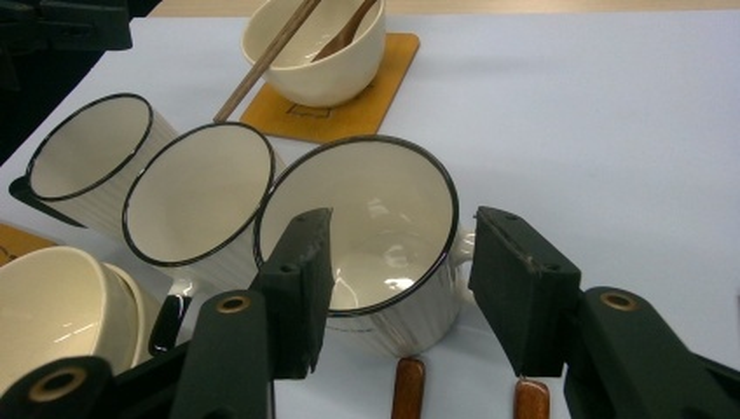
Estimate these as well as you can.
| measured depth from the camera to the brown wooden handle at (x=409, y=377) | 0.205 m |
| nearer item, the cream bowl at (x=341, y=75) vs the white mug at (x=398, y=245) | The white mug |
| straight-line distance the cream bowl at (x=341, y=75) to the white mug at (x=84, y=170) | 0.198 m |
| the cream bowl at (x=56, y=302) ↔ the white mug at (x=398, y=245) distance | 0.211 m |
